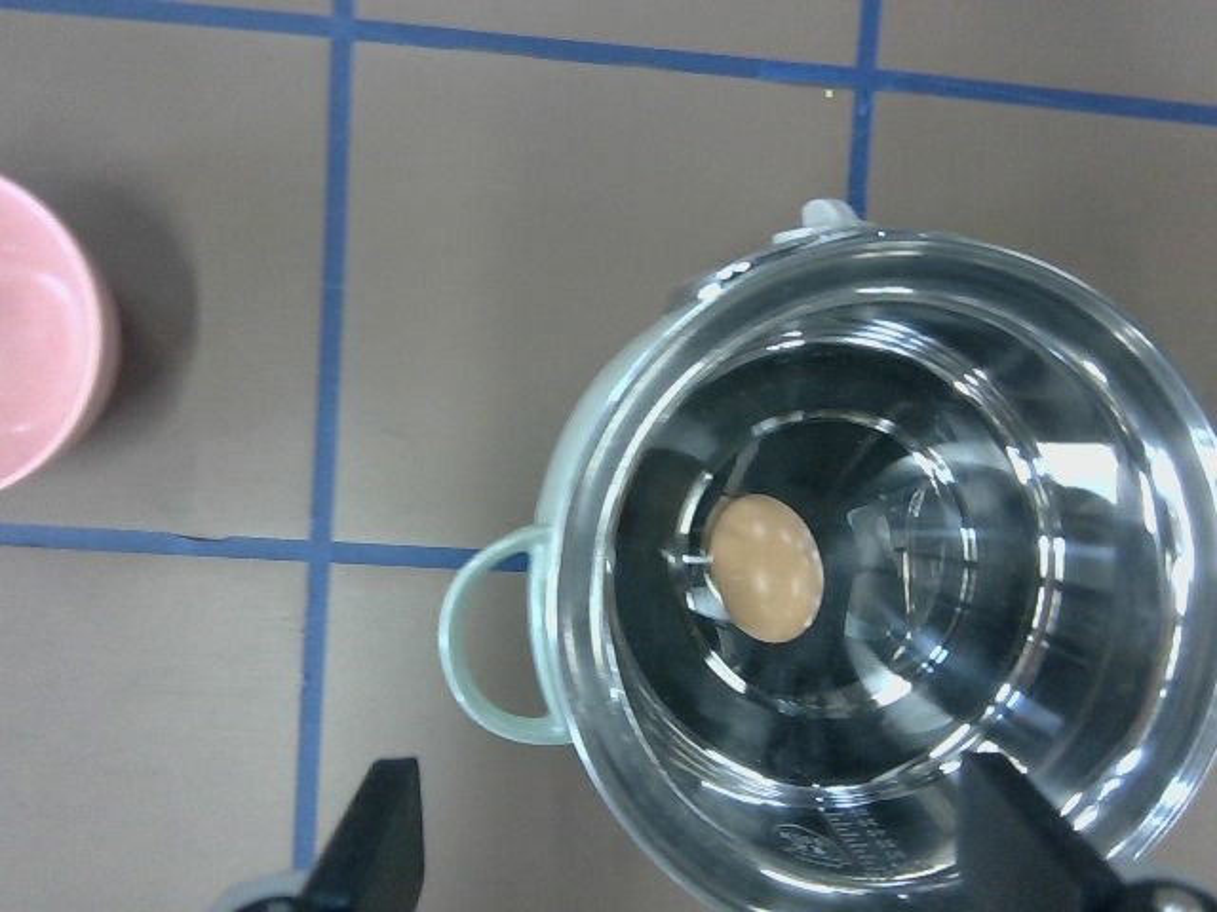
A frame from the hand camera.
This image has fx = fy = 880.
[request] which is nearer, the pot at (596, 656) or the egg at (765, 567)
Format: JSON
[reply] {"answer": "pot"}
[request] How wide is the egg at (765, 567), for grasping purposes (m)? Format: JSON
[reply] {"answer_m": 0.043}
